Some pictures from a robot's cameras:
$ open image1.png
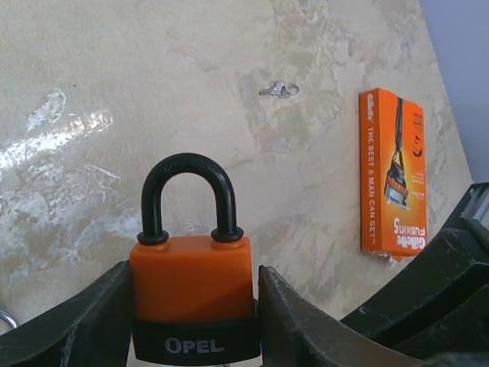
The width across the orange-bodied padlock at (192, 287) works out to 4cm.
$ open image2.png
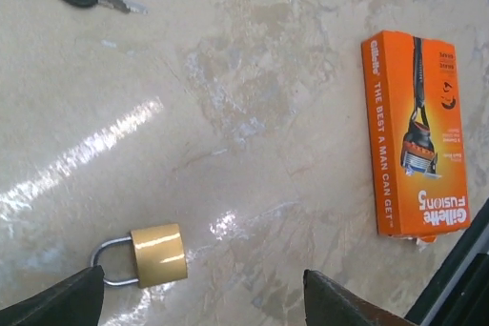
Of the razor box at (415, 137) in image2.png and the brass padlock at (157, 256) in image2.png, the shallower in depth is the brass padlock.
